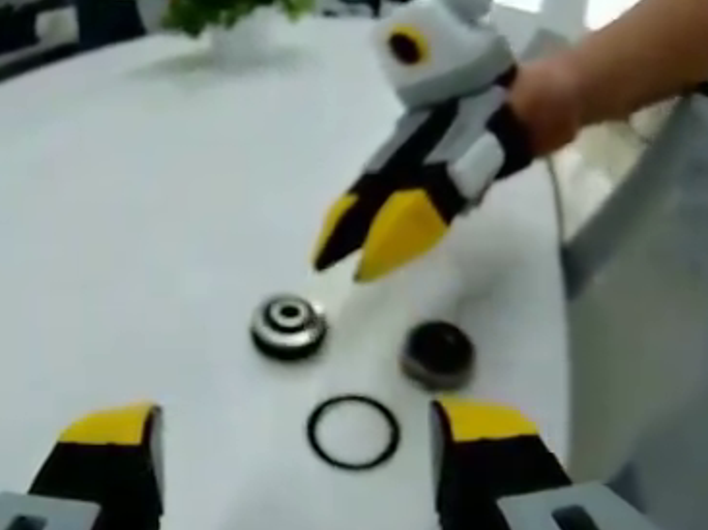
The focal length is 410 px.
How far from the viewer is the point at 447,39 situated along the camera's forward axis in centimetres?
20.1

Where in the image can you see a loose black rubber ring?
(354, 432)

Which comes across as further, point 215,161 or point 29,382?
point 215,161

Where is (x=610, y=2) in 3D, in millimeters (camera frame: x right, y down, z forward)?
(3225, -2884, 3444)

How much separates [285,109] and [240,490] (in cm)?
50.2

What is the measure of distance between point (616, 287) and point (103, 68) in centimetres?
101.6

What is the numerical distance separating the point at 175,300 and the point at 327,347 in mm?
103

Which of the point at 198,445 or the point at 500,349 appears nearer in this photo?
the point at 198,445

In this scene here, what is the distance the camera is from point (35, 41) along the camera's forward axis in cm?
143.5

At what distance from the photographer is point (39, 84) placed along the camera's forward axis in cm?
64.7

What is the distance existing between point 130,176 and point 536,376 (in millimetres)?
395

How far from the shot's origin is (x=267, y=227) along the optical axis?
0.322 metres

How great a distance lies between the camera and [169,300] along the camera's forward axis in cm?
24.7

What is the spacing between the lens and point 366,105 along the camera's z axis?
585 mm

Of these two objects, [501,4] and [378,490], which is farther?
[501,4]

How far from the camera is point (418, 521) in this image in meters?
0.163

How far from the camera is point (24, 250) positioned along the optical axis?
0.258 metres

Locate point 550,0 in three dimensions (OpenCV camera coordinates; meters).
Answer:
(2.458, -2.930, 3.699)
